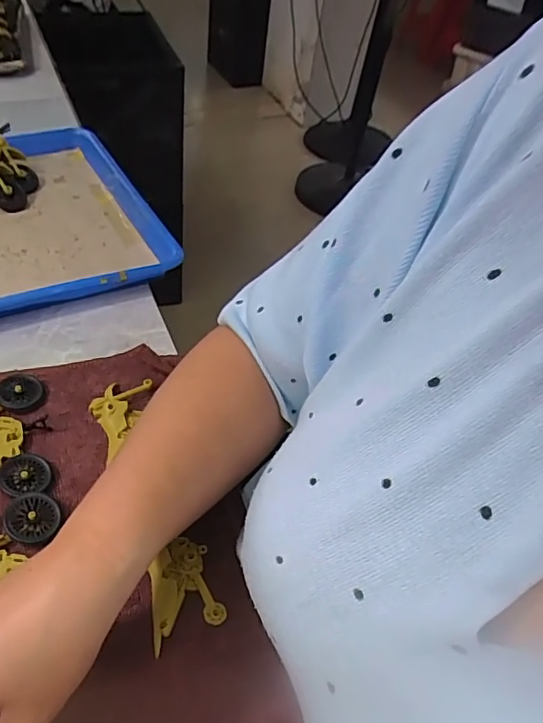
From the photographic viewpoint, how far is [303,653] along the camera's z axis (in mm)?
234

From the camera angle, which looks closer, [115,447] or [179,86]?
[115,447]

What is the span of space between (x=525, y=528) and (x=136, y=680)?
0.219m

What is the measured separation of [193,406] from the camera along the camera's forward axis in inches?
12.10

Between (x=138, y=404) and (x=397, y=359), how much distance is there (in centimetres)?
25.3

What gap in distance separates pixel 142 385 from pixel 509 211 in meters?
0.299

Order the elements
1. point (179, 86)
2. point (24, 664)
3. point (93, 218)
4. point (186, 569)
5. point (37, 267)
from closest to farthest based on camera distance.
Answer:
point (24, 664) < point (186, 569) < point (37, 267) < point (93, 218) < point (179, 86)

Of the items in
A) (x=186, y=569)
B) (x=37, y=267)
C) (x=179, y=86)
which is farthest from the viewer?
(x=179, y=86)

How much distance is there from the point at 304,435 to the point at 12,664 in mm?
178

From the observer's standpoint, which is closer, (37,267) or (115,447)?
(115,447)

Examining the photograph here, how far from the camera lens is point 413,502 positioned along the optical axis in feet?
0.688

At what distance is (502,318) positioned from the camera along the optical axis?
8.08 inches

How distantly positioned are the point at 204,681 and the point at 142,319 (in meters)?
0.342

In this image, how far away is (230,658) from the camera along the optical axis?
0.932 ft

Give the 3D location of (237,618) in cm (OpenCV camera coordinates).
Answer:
(-2.1, 15.7, 29.8)

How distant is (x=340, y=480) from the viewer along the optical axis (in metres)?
0.237

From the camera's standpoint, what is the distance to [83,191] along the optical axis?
673 millimetres

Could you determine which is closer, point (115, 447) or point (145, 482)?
point (145, 482)

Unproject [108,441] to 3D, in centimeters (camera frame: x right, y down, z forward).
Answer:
(-12.9, 6.4, 39.6)

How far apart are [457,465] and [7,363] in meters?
0.392

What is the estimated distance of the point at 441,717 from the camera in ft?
0.616

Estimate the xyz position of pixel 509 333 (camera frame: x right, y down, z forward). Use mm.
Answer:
(82, -7, 202)

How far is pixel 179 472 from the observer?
0.277m
